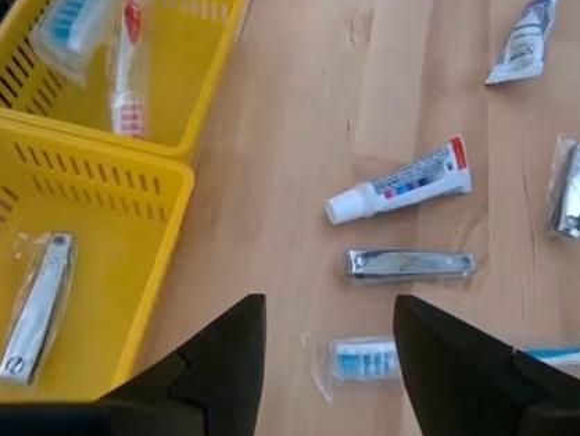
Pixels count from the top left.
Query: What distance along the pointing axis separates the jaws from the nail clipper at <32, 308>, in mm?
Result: That'd be 100 millimetres.
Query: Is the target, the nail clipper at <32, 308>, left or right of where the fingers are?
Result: I'd say left.
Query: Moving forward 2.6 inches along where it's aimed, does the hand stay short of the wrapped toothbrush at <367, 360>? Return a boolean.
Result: true
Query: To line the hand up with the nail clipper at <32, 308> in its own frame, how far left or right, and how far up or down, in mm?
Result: To line the gripper up with the nail clipper at <32, 308> in its own frame, it should move 139 millimetres to the left and 52 millimetres down.
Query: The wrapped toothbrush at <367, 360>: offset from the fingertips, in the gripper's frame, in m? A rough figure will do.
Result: Go 0.03 metres to the right, 0.08 metres down and 0.10 metres forward.
